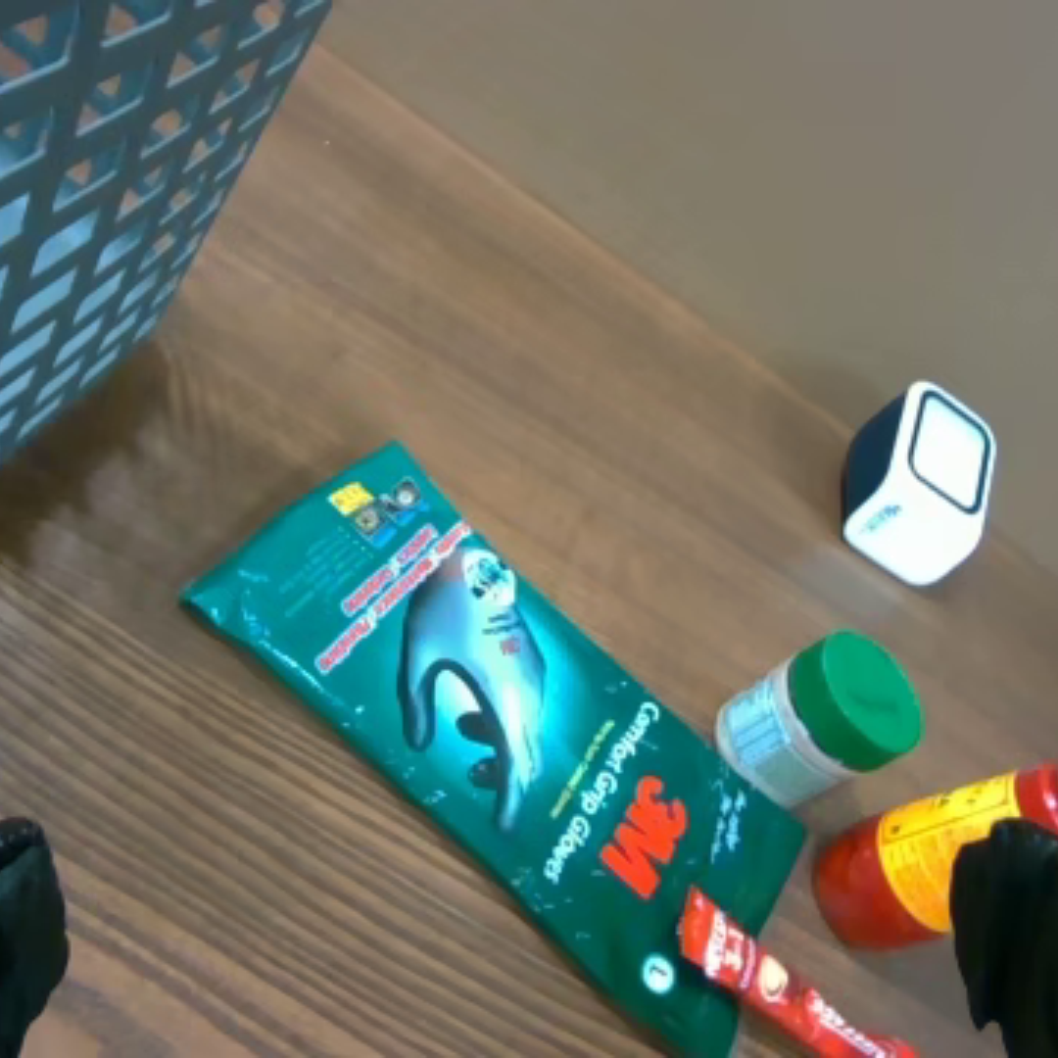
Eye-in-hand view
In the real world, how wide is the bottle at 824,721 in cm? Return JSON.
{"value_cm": 5.8}
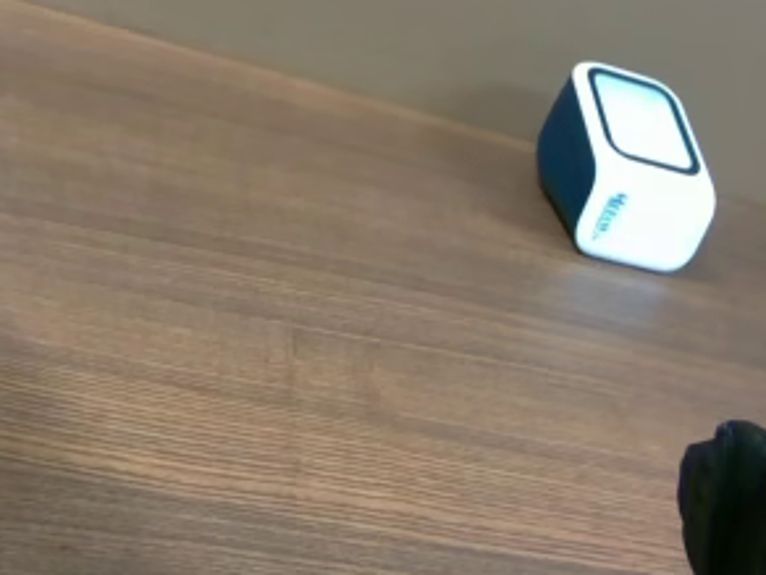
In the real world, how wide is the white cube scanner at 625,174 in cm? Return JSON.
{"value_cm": 11.3}
